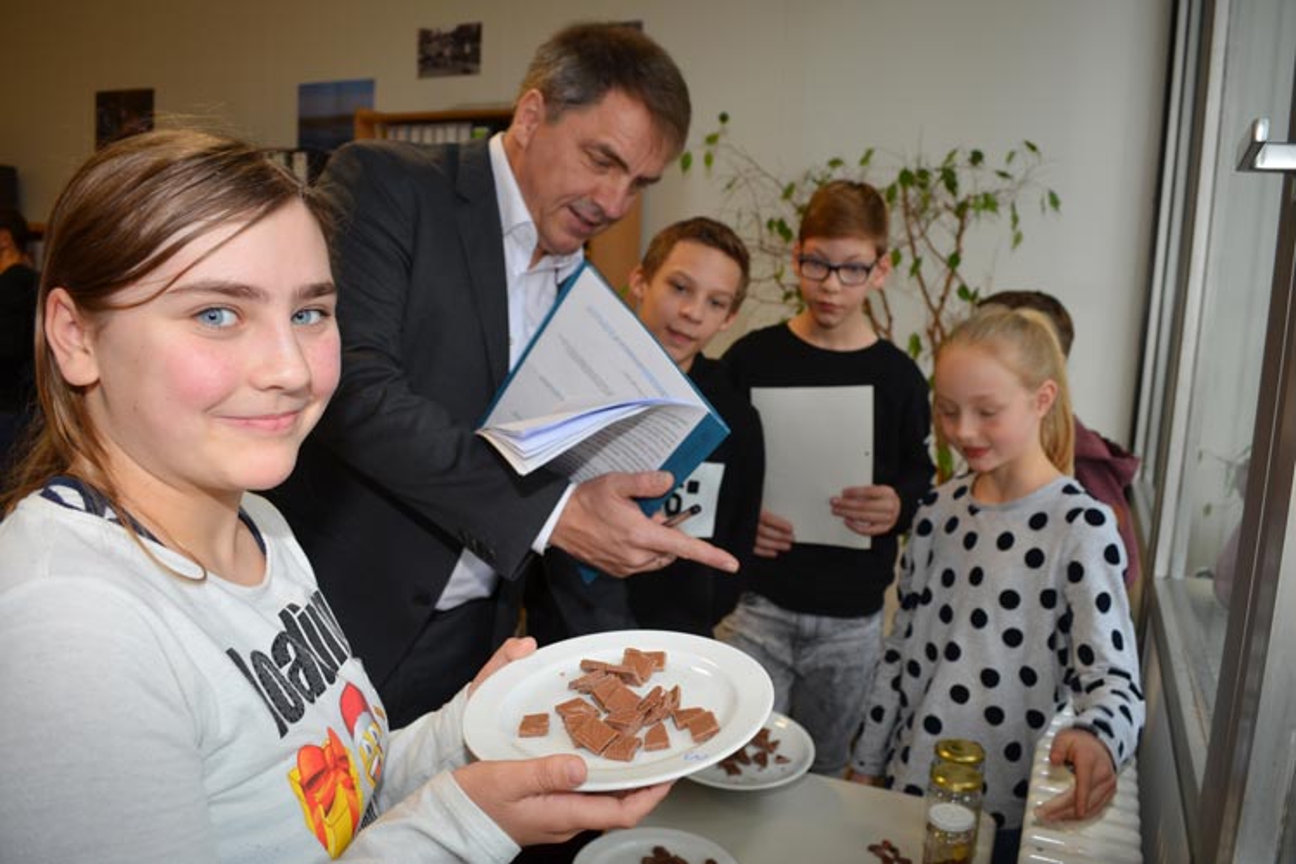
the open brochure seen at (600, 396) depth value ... 1.369 m
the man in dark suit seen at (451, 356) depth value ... 1.582 m
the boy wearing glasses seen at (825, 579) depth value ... 2.119 m
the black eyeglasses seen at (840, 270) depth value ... 2.128 m
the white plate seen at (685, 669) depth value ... 1.221 m
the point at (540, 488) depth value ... 1.456 m
